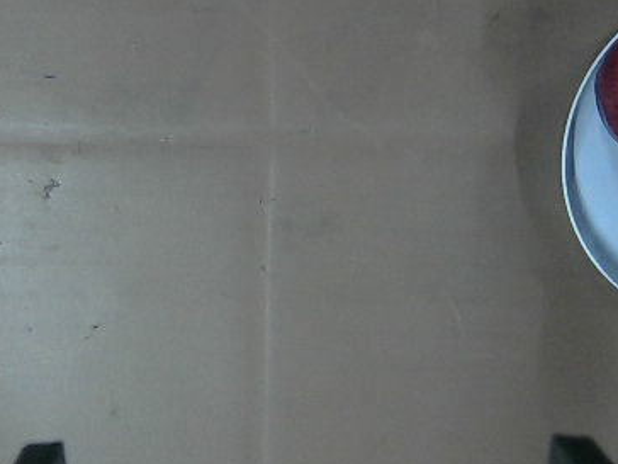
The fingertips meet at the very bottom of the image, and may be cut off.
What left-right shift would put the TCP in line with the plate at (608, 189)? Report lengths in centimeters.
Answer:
right 18.1 centimeters
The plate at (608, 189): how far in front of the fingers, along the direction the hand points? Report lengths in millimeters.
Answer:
about 265 millimeters
